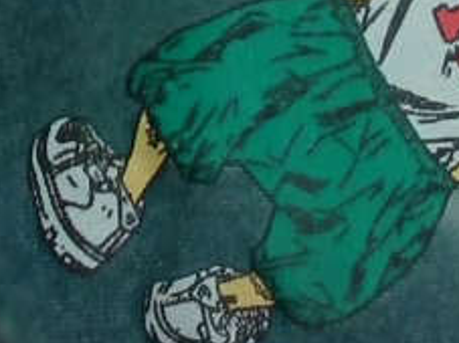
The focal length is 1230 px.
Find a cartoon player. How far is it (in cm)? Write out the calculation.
Pixel: (401, 87)
Edge pixels: (262, 2), (431, 234)
Apparent span = sqrt((431 - 262)^2 + (234 - 2)^2) = 287 px
Real span: about 5.5 cm
Depth = focal length * real span / apparent span = 1230 * 5.5 / 287 = 23.6 cm
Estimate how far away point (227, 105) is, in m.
0.222
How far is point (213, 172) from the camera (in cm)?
21.6
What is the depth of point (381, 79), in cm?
24.3
